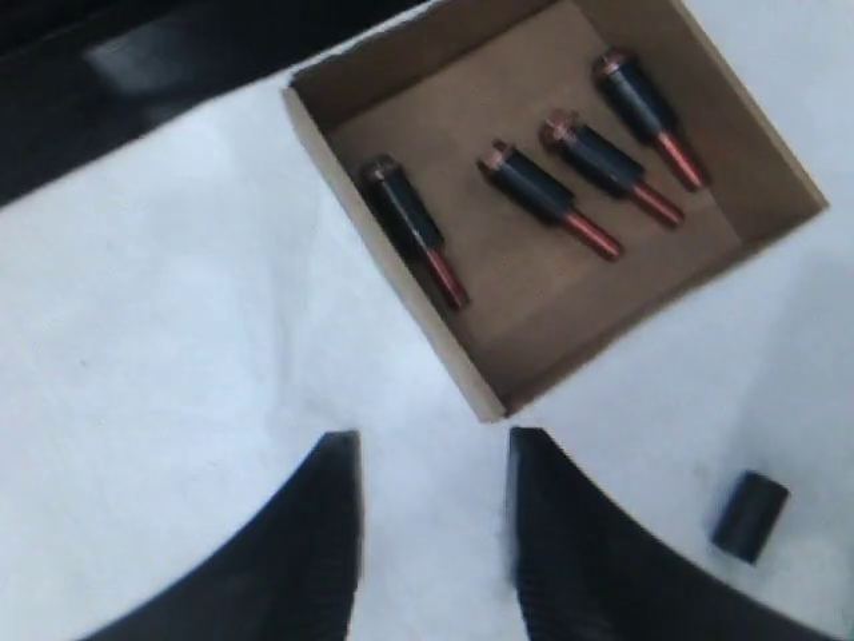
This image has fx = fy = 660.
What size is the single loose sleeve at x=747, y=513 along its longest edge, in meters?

around 0.034 meters

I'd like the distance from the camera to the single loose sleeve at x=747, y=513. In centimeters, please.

It's about 26.6 centimeters away.

